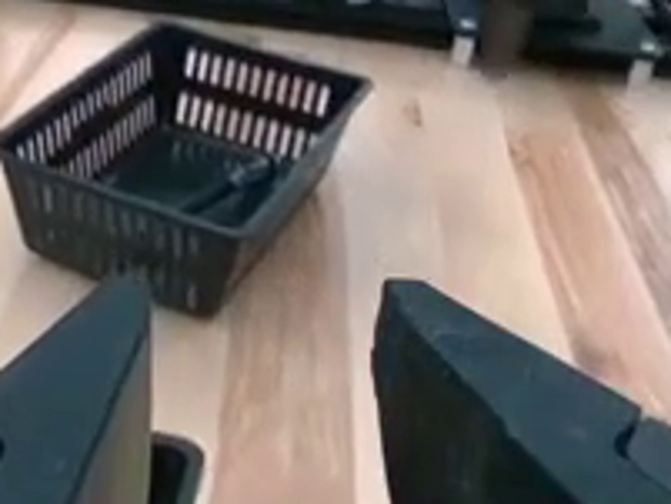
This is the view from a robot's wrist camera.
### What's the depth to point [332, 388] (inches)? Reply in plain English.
The distance between the lens and point [332, 388] is 16.1in.

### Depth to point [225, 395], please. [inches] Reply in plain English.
In this image, the depth of point [225, 395] is roughly 15.5in.

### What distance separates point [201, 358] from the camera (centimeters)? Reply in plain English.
From the lens, point [201, 358] is about 40.7cm away.

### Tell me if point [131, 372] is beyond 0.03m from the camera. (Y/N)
Y

